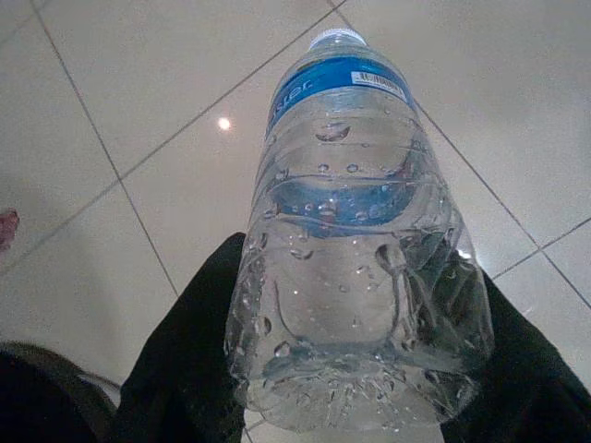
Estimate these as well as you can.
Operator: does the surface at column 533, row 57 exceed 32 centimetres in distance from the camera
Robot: yes
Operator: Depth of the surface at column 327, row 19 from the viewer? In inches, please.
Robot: 27.8 inches
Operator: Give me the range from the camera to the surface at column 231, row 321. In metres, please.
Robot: 0.068 metres
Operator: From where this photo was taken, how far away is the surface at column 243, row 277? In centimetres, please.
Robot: 7.5 centimetres
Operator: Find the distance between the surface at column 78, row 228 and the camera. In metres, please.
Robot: 0.812 metres
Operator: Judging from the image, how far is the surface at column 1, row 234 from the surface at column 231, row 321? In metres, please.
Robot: 1.044 metres
